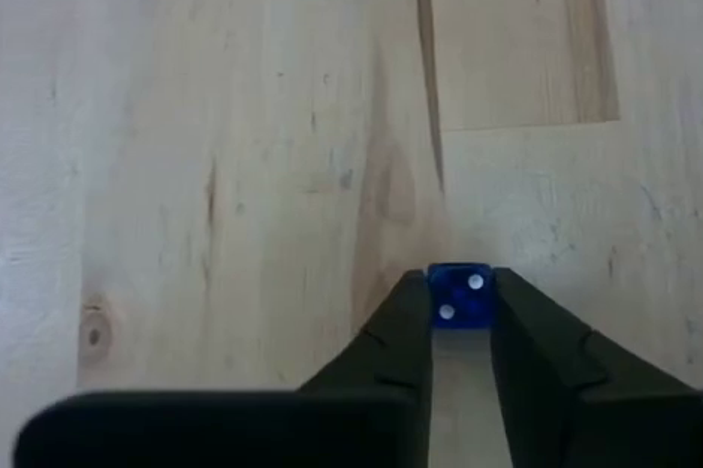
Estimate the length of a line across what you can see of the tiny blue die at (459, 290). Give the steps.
Physical size: about 1.4 cm
Edge pixels: (459, 263), (459, 329)
Apparent size = 329 - 263 = 66 px
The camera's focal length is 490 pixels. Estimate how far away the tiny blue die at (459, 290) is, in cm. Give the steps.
Distance from the camera = focal length * physical size / apparent size = 490 * 1.4 / 66 = 10.4 cm
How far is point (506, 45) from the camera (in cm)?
11.8
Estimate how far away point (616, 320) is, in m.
0.108
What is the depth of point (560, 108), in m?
0.115
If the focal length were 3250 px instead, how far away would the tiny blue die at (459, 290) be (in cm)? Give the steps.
Distance from the camera = focal length * physical size / apparent size = 3250 * 1.4 / 66 = 68.9 cm
